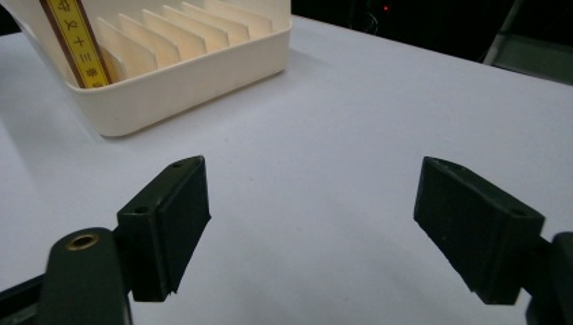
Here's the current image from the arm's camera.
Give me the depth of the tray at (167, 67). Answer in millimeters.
236 mm
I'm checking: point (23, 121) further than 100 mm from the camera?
yes
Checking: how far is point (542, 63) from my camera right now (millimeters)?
1291 mm
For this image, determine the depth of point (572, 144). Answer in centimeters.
25.4 cm
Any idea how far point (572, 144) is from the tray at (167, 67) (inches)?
13.7 in
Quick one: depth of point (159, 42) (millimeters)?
266 mm
